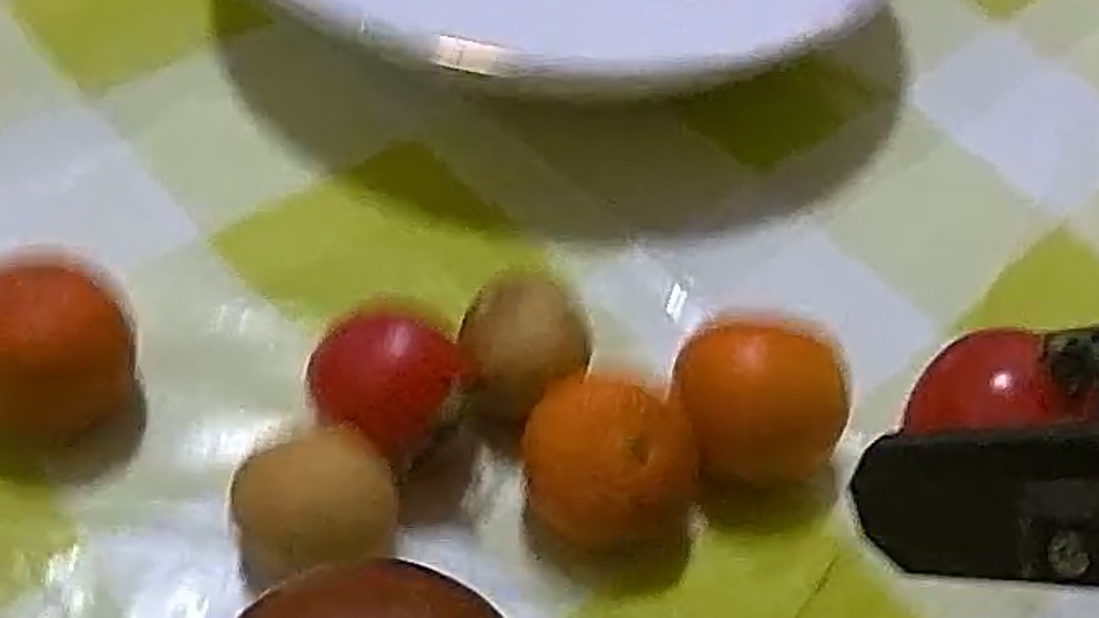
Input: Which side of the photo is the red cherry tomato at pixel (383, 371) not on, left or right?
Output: right
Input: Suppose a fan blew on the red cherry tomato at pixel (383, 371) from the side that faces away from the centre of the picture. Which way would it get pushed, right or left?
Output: right
